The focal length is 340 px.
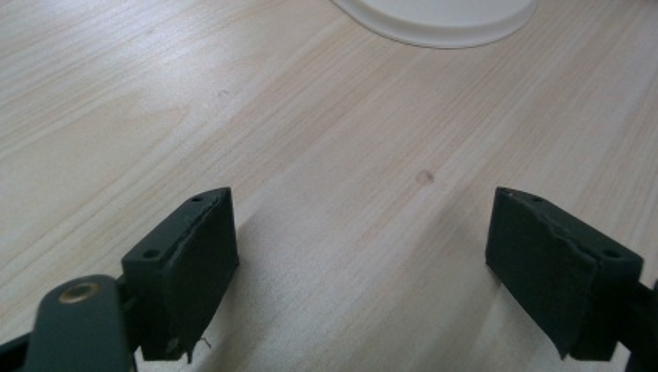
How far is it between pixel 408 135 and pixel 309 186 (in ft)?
0.142

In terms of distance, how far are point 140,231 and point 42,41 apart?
0.382 feet

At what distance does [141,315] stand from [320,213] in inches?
2.47

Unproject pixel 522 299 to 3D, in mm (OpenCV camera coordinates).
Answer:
(45, 27, 78)

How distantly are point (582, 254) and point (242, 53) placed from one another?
0.142 meters

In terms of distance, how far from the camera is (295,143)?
12.7 cm

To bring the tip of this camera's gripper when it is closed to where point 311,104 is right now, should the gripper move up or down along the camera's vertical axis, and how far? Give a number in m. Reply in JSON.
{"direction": "up", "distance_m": 0.040}

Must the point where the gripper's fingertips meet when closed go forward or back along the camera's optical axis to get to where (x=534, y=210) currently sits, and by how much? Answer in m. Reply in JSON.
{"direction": "back", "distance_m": 0.039}

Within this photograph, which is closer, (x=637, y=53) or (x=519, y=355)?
(x=519, y=355)

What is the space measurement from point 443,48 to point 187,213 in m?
0.131

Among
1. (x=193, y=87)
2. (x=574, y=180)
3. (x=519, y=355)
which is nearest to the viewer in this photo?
(x=519, y=355)

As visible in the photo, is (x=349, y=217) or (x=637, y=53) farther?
(x=637, y=53)

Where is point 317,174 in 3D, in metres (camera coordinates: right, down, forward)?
(-0.004, -0.004, 0.120)

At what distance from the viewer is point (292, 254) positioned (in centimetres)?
10.6

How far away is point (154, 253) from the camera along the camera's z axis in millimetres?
63

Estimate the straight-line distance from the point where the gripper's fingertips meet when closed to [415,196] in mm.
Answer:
20

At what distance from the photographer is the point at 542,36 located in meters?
0.154

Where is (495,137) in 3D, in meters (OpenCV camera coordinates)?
(0.063, -0.019, 0.127)

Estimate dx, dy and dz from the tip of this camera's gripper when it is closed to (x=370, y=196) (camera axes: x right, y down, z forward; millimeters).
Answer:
(4, -4, 2)

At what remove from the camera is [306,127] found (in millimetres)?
130

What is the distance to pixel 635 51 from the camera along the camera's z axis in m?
0.149

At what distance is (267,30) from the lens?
15.7 cm

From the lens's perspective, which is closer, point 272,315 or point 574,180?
point 272,315

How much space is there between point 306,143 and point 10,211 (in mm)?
104

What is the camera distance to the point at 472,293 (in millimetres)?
101

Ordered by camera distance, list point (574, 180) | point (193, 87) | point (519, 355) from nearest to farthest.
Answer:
1. point (519, 355)
2. point (574, 180)
3. point (193, 87)

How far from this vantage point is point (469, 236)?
0.109 meters
